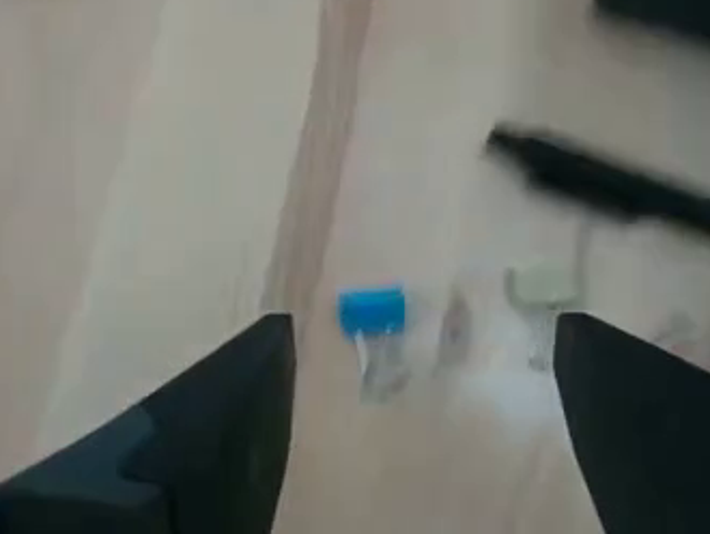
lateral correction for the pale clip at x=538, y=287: right
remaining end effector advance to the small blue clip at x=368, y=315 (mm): 52
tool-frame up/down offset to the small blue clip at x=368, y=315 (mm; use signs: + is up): -22
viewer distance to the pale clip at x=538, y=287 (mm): 172
